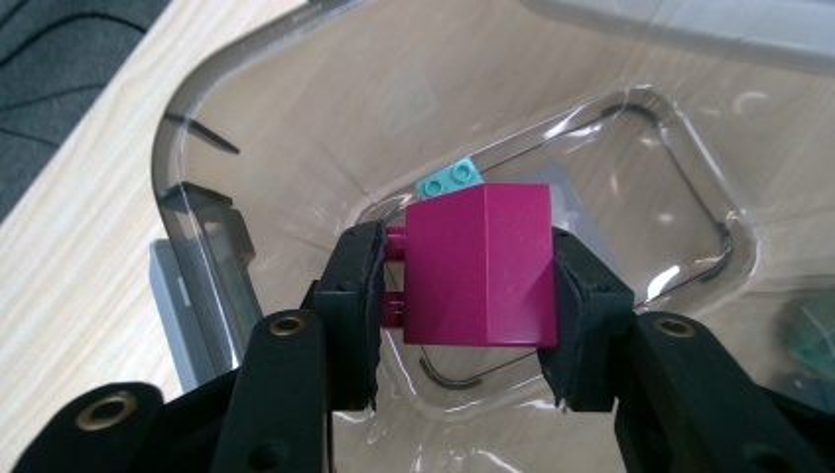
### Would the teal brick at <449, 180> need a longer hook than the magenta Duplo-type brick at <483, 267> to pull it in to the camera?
yes

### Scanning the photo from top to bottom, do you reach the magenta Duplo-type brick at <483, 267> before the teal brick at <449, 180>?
no

